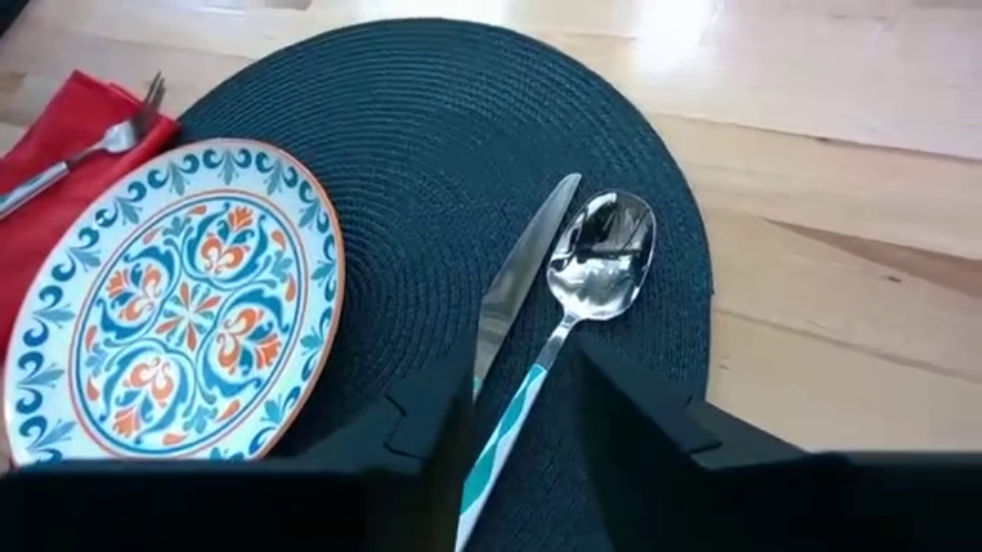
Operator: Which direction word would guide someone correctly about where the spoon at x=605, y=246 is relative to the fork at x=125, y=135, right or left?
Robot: right
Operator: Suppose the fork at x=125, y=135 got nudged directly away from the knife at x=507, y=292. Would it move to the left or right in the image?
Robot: left
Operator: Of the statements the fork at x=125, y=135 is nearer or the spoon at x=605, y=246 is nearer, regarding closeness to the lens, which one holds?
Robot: the spoon is nearer
